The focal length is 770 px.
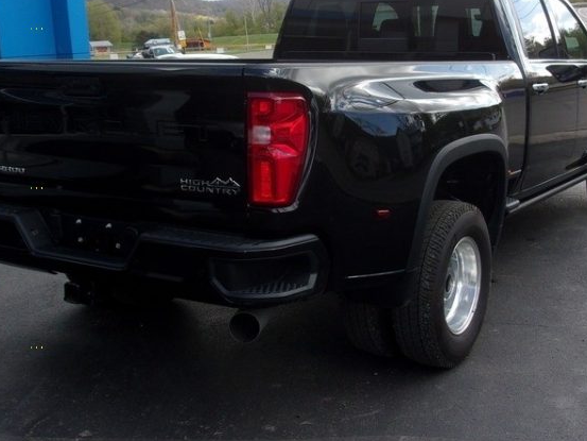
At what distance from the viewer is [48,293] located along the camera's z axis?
17.5 feet

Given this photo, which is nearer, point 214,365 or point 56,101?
point 56,101

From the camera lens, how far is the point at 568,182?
19.2 ft

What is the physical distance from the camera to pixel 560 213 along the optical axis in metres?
7.09

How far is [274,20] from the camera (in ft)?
213

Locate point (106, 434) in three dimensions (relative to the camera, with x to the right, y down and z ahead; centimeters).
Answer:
(-81, 93, 344)

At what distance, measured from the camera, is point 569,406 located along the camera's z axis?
3480 mm

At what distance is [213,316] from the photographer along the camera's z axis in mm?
4792

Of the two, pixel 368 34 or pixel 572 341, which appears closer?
pixel 572 341

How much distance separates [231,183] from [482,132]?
5.10 ft

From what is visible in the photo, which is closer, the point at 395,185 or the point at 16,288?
the point at 395,185

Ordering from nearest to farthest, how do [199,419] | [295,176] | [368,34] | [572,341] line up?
[295,176] < [199,419] < [572,341] < [368,34]

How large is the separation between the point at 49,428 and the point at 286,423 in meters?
1.05

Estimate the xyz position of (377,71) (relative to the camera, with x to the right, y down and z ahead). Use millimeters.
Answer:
(369, -653, 3357)

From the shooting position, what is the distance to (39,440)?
3406mm

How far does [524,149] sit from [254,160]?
2.51 m

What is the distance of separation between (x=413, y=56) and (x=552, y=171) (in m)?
1.34

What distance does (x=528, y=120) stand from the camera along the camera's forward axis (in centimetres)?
479

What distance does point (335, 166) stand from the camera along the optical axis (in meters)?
3.07

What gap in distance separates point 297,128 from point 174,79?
55cm

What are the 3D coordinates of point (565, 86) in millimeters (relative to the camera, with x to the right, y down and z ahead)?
(1900, -935, 5293)

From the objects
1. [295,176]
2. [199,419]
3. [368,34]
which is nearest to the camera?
[295,176]

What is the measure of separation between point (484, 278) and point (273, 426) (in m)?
1.42
